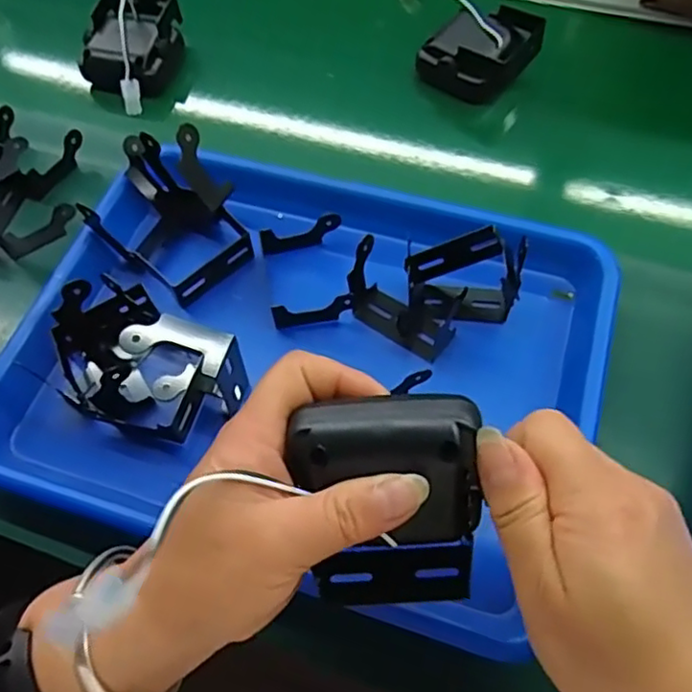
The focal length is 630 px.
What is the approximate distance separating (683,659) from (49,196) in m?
0.47

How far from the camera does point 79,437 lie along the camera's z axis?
1.203 ft

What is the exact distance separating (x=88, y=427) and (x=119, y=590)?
0.20 meters

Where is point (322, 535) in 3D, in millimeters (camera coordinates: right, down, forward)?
(-8, 64, 213)

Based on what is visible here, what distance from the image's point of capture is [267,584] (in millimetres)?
211

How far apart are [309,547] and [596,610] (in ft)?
0.30

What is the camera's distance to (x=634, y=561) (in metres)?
0.19

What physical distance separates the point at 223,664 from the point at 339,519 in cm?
30.0

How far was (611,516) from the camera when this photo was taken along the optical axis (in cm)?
19.6

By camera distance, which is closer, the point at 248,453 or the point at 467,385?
the point at 248,453

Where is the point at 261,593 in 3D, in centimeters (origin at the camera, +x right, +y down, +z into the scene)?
(-2.8, 8.3, 21.1)

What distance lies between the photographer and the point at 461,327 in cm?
39.1

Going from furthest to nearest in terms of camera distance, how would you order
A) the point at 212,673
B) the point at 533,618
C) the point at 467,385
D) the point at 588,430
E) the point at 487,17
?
the point at 487,17 → the point at 212,673 → the point at 467,385 → the point at 588,430 → the point at 533,618

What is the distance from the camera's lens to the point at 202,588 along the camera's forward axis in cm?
21.0

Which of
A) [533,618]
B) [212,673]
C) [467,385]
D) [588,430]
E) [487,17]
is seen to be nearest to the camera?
[533,618]

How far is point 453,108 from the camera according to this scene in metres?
0.52

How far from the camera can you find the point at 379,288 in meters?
0.41

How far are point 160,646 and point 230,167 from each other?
0.28 metres

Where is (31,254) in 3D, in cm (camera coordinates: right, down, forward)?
(-22.0, -6.4, 44.0)

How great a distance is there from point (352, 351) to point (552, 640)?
21.4 centimetres

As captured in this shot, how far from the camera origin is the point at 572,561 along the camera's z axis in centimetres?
19.5

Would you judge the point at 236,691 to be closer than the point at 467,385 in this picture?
No

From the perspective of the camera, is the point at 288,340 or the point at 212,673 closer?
the point at 288,340
